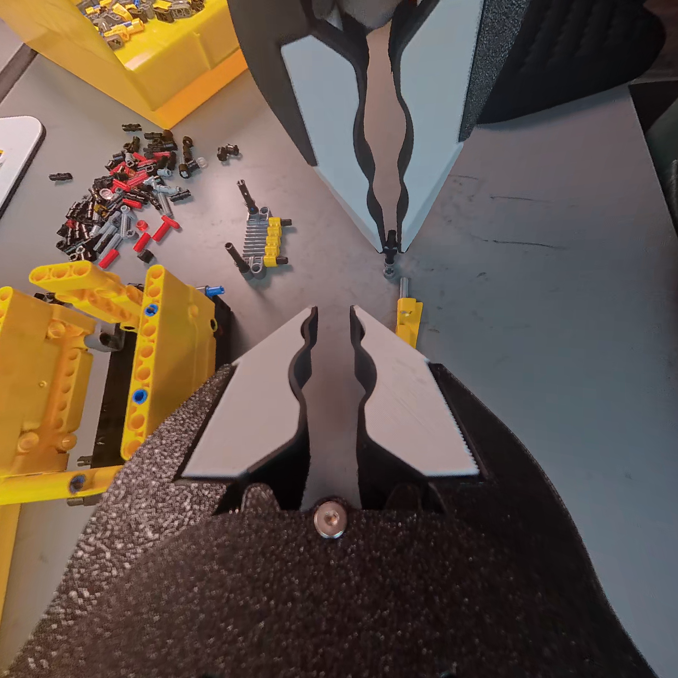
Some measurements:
1. Estimate how far the point at (388, 112) lies from the point at (381, 370) in the physical scene.
Between the point at (381, 370) and the point at (388, 112), the distance is 9.8 inches.
2. Could you check if the point at (437, 268) is closer to the camera than 10 inches? Reply YES or NO.
YES
3. Find the distance between the point at (437, 268) and the point at (631, 442).
The 3D distance between the point at (437, 268) and the point at (631, 442) comes to 5.2 inches.
4. Determine whether the point at (519, 132) or the point at (602, 341) is closer to the camera.
Of the two, the point at (519, 132) and the point at (602, 341), the one nearest the camera is the point at (602, 341).
5. Is the point at (631, 442) set back farther from the camera than the point at (381, 370)? Reply YES or NO.
YES
6. Report the depth value at the point at (21, 243).
The distance from the camera to the point at (21, 243) is 8.8 inches.
7. I'm wondering how far the point at (602, 341) is from the point at (21, 243).
From the point at (21, 243) to the point at (602, 341) it is 16.1 inches.
8. How far does the camera sit from the point at (388, 112)?
The depth of the point at (388, 112) is 9.4 inches.
